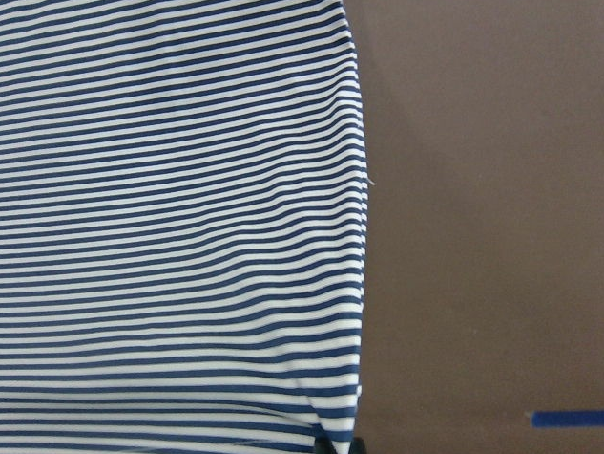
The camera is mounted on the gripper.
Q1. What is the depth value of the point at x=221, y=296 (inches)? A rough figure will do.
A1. approx. 9 in

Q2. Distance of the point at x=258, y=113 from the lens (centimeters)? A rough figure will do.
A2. approx. 26 cm

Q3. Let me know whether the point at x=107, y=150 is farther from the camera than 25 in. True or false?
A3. false

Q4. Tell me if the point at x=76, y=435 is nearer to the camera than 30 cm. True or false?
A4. true

